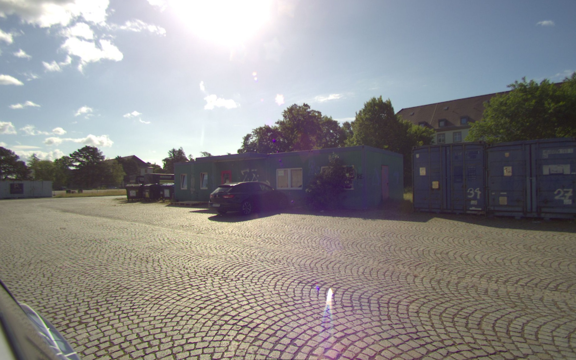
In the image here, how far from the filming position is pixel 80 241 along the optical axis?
7.43 metres

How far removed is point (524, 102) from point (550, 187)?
1952 centimetres

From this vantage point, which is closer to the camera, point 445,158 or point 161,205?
point 445,158

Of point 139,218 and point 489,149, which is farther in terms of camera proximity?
point 139,218

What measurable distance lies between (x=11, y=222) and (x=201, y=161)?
35.8ft

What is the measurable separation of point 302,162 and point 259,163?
311cm

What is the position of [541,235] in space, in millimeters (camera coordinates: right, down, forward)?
(6036, 1291, 7002)

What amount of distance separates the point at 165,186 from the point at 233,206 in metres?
13.9

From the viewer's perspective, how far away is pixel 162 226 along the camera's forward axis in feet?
34.6

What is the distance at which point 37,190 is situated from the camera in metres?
45.7

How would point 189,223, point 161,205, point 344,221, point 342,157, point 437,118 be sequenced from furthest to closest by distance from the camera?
point 437,118
point 161,205
point 342,157
point 189,223
point 344,221

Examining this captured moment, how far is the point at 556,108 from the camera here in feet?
73.1

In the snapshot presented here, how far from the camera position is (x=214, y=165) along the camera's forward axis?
20.5 m

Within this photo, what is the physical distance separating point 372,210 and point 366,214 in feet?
5.72

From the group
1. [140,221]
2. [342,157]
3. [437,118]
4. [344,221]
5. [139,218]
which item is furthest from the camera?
[437,118]

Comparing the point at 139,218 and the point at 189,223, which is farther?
the point at 139,218

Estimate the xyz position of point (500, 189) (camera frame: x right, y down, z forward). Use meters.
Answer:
(7.53, 0.34, 10.40)

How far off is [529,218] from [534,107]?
758 inches

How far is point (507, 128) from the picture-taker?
25.3 meters

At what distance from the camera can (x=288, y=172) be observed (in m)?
16.7

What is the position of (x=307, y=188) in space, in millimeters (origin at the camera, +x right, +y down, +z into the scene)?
(1264, 494, 15861)

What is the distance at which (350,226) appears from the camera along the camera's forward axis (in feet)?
29.9

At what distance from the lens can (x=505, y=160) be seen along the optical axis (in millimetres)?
10307
